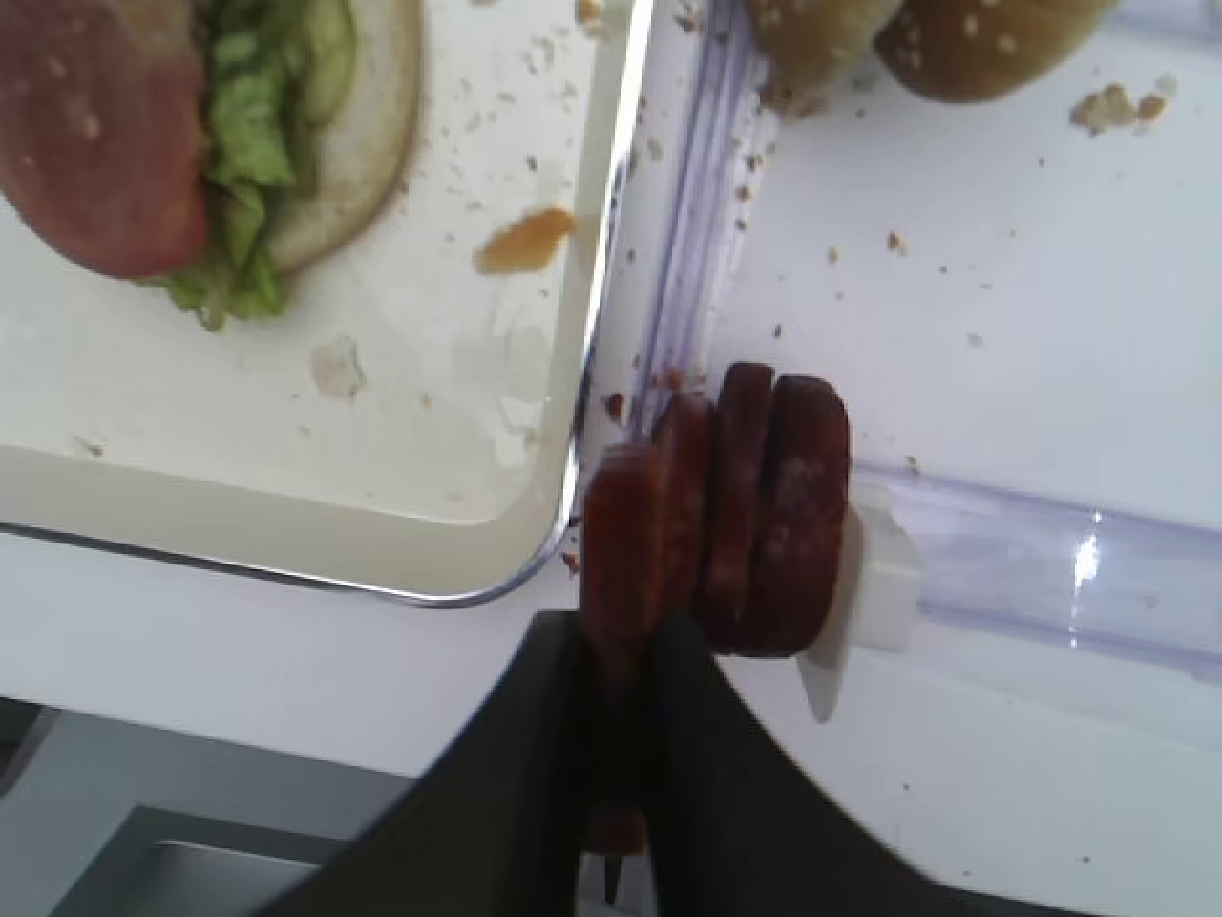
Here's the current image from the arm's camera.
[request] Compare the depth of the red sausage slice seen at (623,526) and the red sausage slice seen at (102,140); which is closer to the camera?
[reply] the red sausage slice seen at (623,526)
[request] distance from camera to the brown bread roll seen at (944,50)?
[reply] roughly 142 mm
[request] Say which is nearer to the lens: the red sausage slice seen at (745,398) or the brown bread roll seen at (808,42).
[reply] the brown bread roll
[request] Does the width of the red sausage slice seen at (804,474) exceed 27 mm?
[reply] nope
